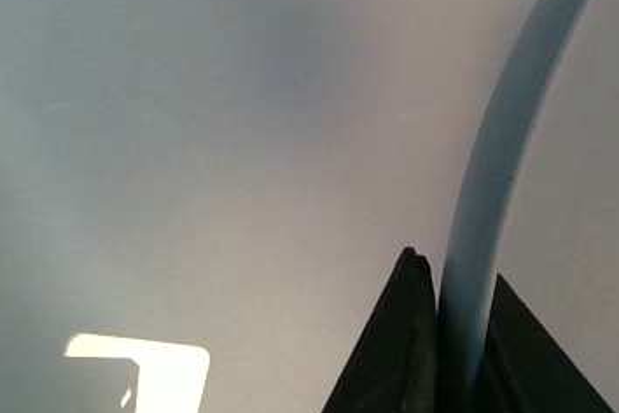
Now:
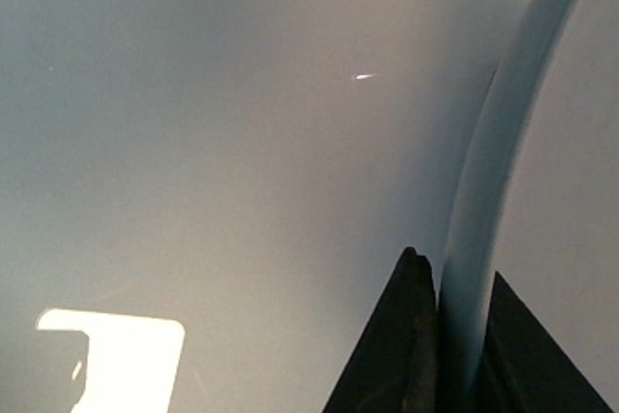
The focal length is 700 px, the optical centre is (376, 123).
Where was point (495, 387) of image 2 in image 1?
on the gripper
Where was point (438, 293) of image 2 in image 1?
on the gripper
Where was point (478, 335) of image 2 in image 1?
on the gripper
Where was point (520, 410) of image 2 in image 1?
on the gripper
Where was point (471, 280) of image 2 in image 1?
on the gripper
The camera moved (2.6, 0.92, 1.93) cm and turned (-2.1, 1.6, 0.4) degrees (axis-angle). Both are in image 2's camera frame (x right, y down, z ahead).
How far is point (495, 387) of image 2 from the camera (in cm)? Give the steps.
In image 1: it moves with the camera, so can't triangulate
Depth ≈ 7.3 cm
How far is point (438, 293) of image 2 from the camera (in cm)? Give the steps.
In image 1: it moves with the camera, so can't triangulate
Depth ≈ 8.8 cm
